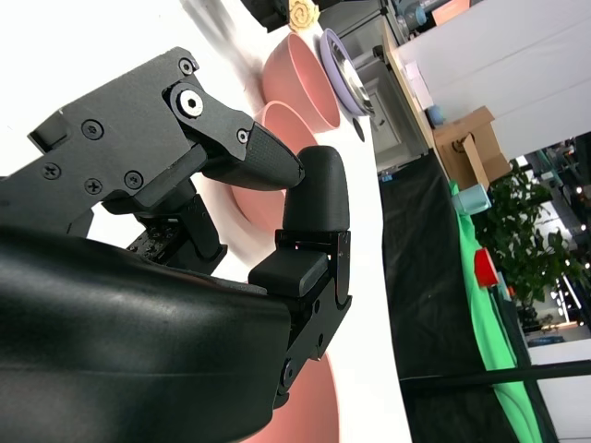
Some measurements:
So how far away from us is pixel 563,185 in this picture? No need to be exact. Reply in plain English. The distance between the lens and pixel 563,185 is 458 cm.
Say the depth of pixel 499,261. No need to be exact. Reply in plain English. The estimated depth of pixel 499,261 from the camera is 356 cm.
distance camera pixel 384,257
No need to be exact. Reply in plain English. Pixel 384,257 lies at roughly 98 cm from the camera.
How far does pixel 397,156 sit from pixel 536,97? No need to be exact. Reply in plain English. The real-world distance between pixel 536,97 and pixel 397,156 is approximately 92 cm.
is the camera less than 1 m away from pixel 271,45 yes
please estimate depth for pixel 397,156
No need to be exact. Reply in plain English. From the viewpoint of this photo, pixel 397,156 is 206 cm away.
